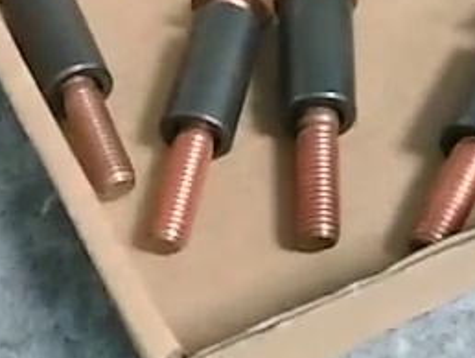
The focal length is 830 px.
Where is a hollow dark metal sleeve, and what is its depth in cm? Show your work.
Pixel: (210, 85)
Edge pixels: (182, 66), (247, 86)
Apparent span = sqrt((247 - 182)^2 + (86 - 66)^2) = 68 px
Physical span ≈ 1.5 cm
Depth = focal length * physical span / apparent span = 830 * 1.5 / 68 = 18.3 cm
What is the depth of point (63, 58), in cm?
19.1
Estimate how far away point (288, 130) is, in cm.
18.9
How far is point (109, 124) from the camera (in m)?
0.190
